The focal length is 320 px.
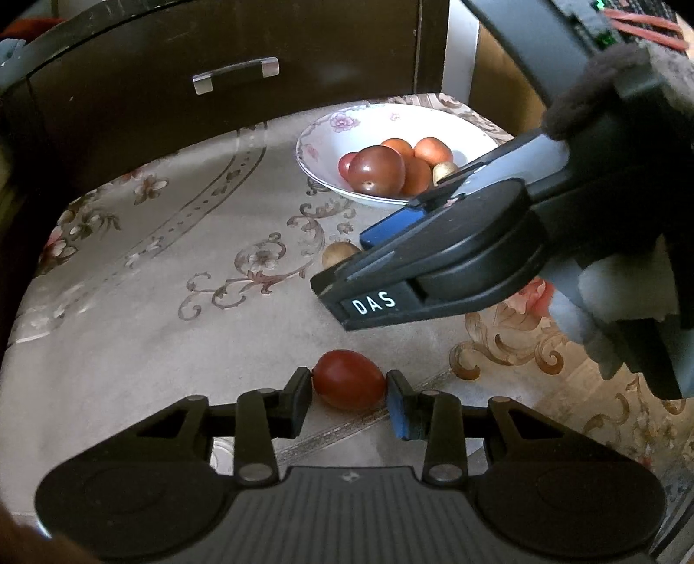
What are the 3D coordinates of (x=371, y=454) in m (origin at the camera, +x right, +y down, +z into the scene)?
(0.011, 0.076, 0.147)

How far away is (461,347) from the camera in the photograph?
18.0 centimetres

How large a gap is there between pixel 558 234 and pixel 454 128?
0.912 ft

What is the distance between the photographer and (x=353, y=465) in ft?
0.47

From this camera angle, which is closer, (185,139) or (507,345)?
(507,345)

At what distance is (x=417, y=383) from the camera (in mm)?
169

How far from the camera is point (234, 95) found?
0.28 meters

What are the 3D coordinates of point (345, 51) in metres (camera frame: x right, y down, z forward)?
(-0.004, -0.289, 0.293)

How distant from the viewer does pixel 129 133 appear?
0.26m

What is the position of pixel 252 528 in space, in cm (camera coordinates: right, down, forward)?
(-1.7, 3.9, 4.4)

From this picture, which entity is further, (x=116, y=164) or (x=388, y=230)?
(x=116, y=164)

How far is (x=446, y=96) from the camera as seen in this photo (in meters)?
0.38

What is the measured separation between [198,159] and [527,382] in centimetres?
35.9

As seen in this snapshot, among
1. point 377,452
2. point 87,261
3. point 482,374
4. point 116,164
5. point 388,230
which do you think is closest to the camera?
point 377,452

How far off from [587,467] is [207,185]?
1.095 ft

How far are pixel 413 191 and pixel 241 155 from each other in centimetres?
18.8

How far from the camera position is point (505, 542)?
0.124ft

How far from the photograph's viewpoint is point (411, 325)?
0.19m

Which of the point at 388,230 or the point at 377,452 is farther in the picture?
the point at 388,230

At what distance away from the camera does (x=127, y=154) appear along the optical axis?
271 mm

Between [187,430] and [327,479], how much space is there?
4.1 cm

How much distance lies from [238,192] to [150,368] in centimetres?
17.4

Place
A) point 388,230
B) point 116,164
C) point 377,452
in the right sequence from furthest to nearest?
1. point 116,164
2. point 388,230
3. point 377,452
